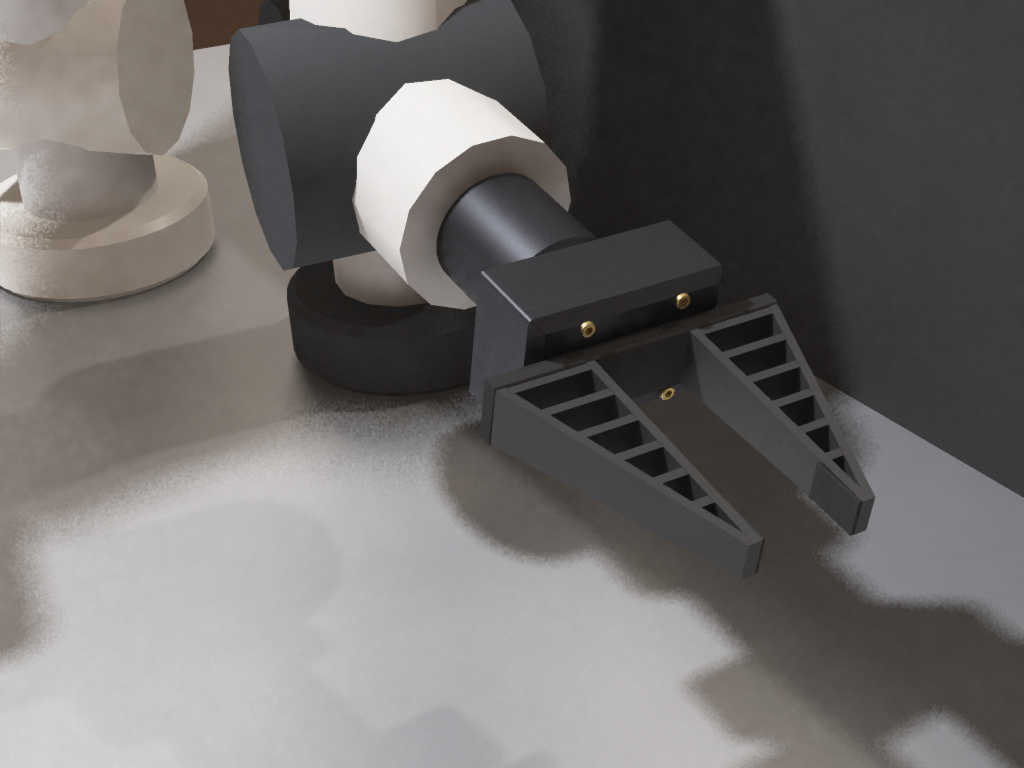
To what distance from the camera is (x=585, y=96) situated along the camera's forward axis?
0.859 meters

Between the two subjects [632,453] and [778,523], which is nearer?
[632,453]

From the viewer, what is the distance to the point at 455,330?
30.03 inches

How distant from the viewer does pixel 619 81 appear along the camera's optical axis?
32.64 inches

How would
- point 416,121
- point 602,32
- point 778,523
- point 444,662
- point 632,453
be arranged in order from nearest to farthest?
point 632,453, point 416,121, point 444,662, point 778,523, point 602,32

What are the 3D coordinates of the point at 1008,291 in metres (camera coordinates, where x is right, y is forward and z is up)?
(0.186, 0.654, 0.035)

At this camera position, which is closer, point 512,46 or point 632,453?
point 632,453

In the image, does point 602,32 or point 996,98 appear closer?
point 996,98

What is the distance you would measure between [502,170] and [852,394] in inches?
9.94

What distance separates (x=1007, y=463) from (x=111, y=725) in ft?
1.159

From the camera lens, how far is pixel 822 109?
27.97 inches

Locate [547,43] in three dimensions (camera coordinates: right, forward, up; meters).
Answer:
(0.018, 0.873, 0.170)

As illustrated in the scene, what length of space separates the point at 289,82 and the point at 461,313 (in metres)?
0.214

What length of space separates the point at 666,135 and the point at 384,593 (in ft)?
0.908

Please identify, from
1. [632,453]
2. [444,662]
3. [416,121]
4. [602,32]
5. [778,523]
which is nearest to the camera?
[632,453]

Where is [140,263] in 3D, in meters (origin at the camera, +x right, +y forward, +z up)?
(-0.186, 0.872, 0.060)

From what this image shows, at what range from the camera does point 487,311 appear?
20.25 inches

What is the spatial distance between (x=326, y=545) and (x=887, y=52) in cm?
28.8

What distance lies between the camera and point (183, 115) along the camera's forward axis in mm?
894

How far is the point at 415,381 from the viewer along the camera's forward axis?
0.770 meters

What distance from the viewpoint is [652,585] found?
648 mm

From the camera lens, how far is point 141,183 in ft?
2.910

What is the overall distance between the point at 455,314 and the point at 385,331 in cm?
3.2
